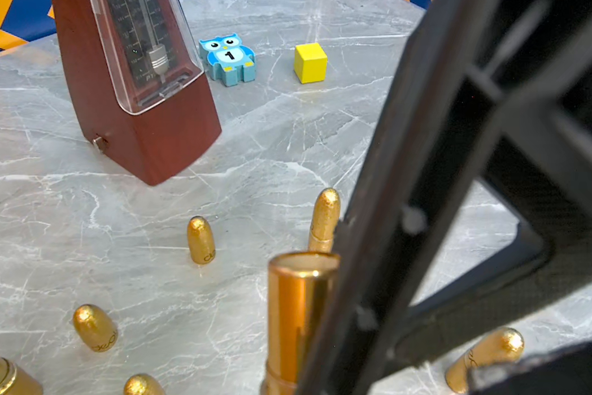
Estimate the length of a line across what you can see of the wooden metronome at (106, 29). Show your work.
Actual span ≈ 9.6 cm
Endpoints: (59, 45), (179, 6)
Apparent span = √((179 - 59)² + (45 - 6)²) = 126 px
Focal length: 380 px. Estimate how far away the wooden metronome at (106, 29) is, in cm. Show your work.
Depth = focal length · actual span / apparent span = 380 · 9.6 / 126 = 29.0 cm
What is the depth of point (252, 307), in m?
0.28
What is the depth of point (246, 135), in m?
0.38
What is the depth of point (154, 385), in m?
0.22
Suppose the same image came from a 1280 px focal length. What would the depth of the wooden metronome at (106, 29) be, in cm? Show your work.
Depth = focal length · actual span / apparent span = 1280 · 9.6 / 126 = 97.5 cm
